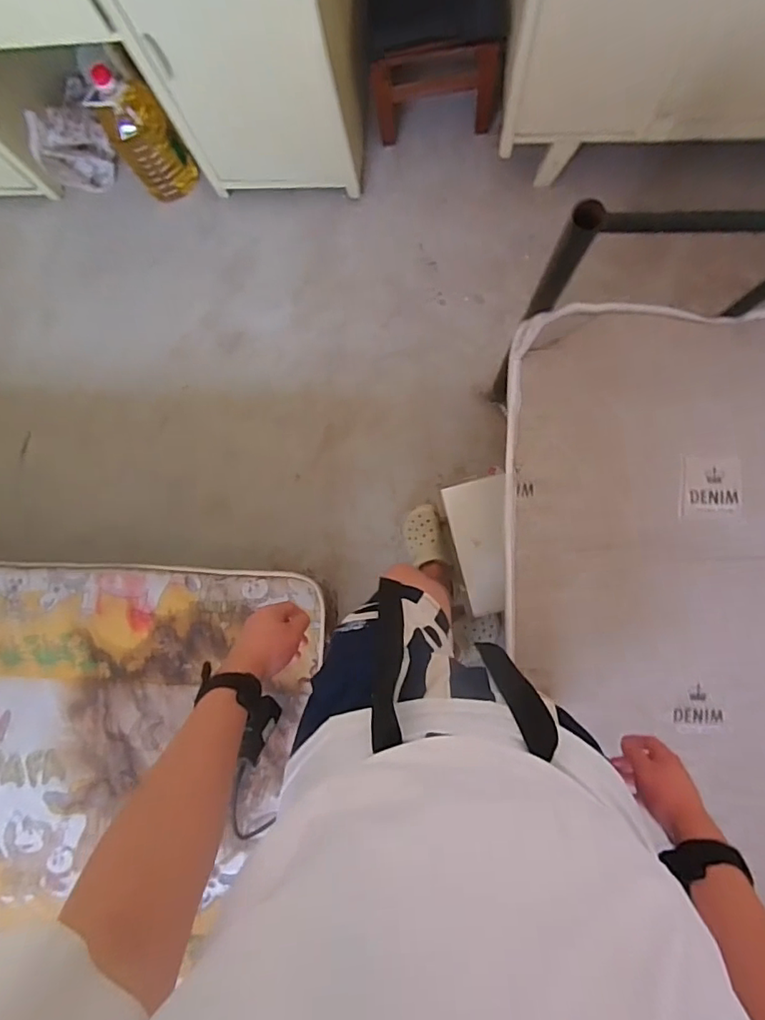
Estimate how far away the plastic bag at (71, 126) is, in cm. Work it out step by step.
Opposite edges: (64, 81), (112, 186)
True size ≈ 30.0 cm
Apparent size = √((112 − 64)² + (186 − 81)²) = 115 px
Focal length ≈ 530 px
Depth = focal length × true size ÷ apparent size = 530 × 30.0 ÷ 115 = 138.3 cm
